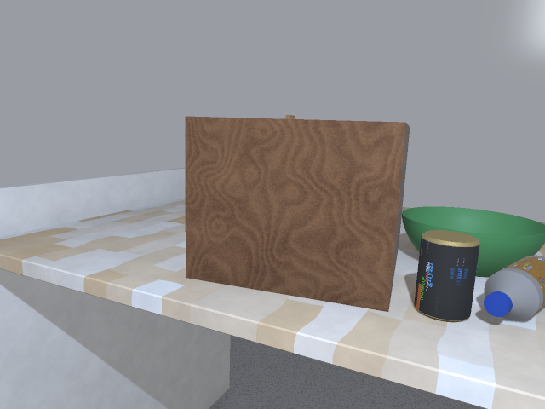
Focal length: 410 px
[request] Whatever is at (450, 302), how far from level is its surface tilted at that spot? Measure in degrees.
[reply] 90
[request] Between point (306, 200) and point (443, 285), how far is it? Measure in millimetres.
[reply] 213
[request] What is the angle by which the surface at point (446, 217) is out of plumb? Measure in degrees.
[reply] 20
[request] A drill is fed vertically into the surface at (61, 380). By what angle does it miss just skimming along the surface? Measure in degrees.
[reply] 0
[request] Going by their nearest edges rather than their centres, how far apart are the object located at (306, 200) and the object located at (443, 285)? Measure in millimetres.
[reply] 33
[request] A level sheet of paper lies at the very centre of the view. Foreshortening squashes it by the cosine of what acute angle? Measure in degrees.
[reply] 80
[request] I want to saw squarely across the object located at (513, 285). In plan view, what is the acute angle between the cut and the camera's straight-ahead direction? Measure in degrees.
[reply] 42
